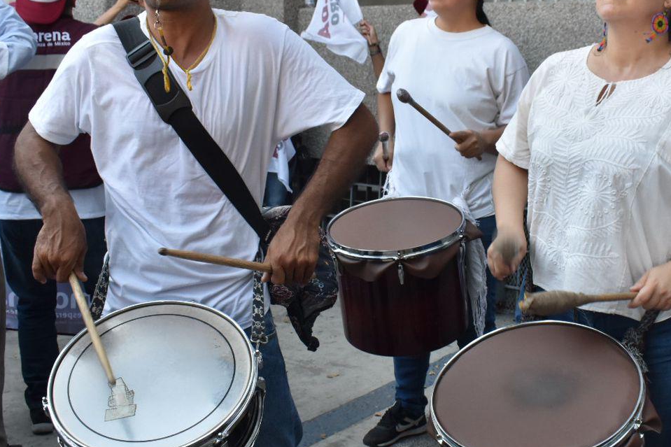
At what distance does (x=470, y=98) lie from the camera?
157 inches

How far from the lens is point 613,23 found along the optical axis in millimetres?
2657

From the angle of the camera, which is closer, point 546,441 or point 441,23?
point 546,441

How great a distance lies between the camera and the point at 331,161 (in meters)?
2.74

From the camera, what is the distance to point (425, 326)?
3211mm

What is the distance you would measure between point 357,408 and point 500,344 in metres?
2.49

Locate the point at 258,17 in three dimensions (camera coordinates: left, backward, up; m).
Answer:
(0.22, -2.77, 0.59)

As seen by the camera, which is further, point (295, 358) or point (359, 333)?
point (295, 358)

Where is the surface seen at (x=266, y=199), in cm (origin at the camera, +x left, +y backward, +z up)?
(49, -699, 17)

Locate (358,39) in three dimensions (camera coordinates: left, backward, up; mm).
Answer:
(-138, -5642, 1081)

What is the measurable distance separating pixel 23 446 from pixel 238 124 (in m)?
2.72

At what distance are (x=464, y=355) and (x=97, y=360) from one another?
92 centimetres

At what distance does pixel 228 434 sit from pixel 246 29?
1.14m

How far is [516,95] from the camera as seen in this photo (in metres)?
4.02

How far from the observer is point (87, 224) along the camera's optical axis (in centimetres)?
461

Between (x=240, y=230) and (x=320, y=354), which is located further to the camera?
(x=320, y=354)

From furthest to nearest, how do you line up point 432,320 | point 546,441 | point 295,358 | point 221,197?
point 295,358 → point 432,320 → point 221,197 → point 546,441

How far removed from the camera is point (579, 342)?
237cm

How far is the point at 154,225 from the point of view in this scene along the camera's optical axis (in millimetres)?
2617

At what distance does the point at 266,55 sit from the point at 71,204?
0.67m

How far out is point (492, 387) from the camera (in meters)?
2.32

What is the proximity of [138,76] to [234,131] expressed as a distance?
0.29 m

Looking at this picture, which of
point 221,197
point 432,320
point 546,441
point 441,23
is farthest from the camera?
point 441,23
